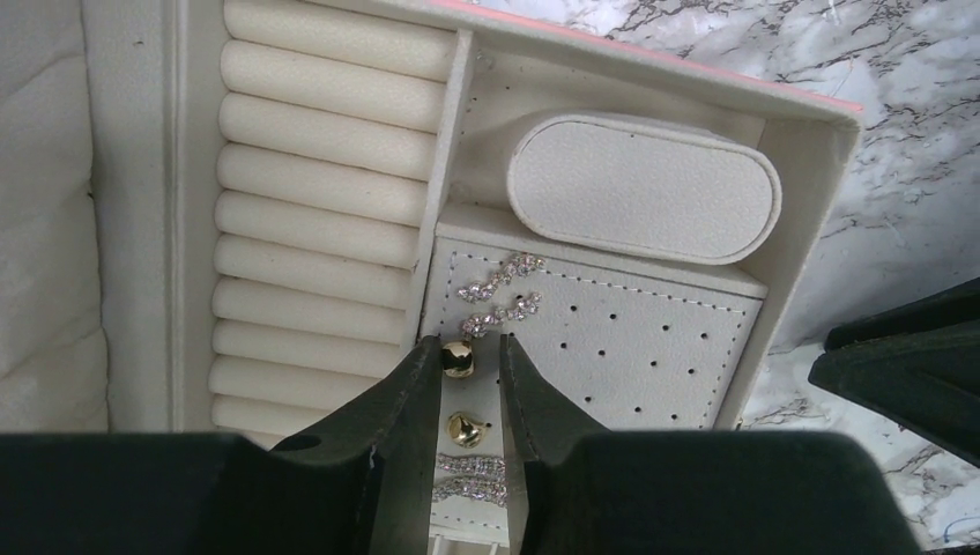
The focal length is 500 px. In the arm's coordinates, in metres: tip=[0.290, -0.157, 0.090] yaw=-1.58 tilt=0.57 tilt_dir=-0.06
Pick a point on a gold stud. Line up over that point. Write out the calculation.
Gold stud: at (458, 352)
Spot straight below the gripper: (470, 346)
Offset right in the image ≈ -0.003 m
Offset up in the image ≈ -0.002 m
Image right, in the arm's axes = (cos(yaw), sin(yaw)) = (cos(-1.58), sin(-1.58)) = (-0.009, -1.000)
Image up, in the arm's axes = (-sin(yaw), cos(yaw)) = (1.000, -0.009)
Move = offset right × image right + offset up × image up = -0.003 × (-0.009, -1.000) + (-0.002) × (1.000, -0.009) = (-0.002, 0.003) m
Target = tip + move = (0.290, -0.157) + (-0.002, 0.003) = (0.288, -0.154) m
Length of the move = √((-0.002)² + 0.003²) = 0.004 m
Lined up already (within 0.02 m)? 0.004 < 0.02, so yes
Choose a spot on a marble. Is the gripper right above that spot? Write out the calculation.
Marble: at (876, 52)
Spot straight below the gripper: (470, 346)
Offset right in the image ≈ 0.162 m
Offset up in the image ≈ 0.090 m
Image right, in the arm's axes = (cos(yaw), sin(yaw)) = (cos(-1.58), sin(-1.58)) = (-0.009, -1.000)
Image up, in the arm's axes = (-sin(yaw), cos(yaw)) = (1.000, -0.009)
Move = offset right × image right + offset up × image up = 0.162 × (-0.009, -1.000) + 0.090 × (1.000, -0.009) = (0.089, -0.163) m
Target = tip + move = (0.290, -0.157) + (0.089, -0.163) = (0.379, -0.320) m
Length of the move = √(0.089² + (-0.163)²) = 0.186 m
Lined up (within 0.02 m)? 0.186 ≥ 0.02, so no
